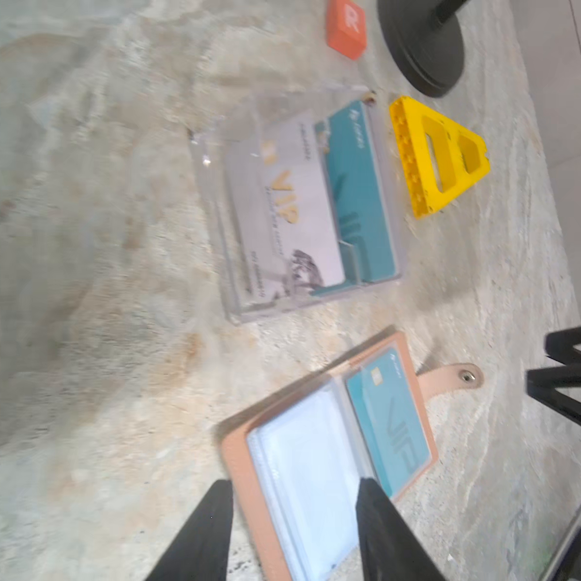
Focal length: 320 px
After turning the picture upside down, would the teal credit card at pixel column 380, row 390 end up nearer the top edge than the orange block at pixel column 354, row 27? Yes
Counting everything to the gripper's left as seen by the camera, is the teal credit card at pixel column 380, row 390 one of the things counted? No
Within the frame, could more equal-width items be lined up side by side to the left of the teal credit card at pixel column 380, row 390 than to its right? Yes
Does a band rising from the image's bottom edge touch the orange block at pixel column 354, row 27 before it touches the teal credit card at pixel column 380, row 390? No
